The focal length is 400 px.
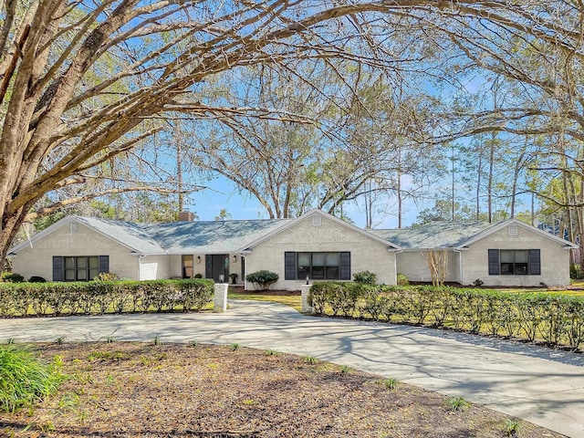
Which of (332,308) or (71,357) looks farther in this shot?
(332,308)

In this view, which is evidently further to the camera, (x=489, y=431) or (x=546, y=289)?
(x=546, y=289)

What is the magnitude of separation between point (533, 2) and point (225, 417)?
5.73m

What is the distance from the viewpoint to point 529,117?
1116 cm

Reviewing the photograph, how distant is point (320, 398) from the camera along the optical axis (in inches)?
195

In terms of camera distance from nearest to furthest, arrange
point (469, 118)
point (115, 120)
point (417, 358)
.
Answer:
point (115, 120), point (417, 358), point (469, 118)

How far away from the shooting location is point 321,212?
20.5m

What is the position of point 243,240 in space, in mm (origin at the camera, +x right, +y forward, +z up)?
(-2857, 23234, -1255)

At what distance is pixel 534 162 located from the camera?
12375 mm

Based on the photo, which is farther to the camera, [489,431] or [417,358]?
[417,358]

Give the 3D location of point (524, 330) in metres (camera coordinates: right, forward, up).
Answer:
(5.34, 9.12, -2.57)

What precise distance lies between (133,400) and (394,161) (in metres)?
6.82

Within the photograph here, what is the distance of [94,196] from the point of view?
6.36 meters

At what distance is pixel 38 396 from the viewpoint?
4734 mm

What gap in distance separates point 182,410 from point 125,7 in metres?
4.73

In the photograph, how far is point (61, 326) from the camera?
10.9 meters

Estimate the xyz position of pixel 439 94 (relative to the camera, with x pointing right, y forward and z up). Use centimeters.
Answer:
(267, 720, 226)

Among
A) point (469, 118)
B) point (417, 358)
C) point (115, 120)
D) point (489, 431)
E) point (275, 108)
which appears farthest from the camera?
point (469, 118)

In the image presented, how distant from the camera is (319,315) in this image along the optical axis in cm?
1255

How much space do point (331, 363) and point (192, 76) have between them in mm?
5046

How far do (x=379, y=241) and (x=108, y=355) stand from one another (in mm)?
15412

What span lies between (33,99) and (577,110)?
11.4 metres

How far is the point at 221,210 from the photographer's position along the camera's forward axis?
147ft
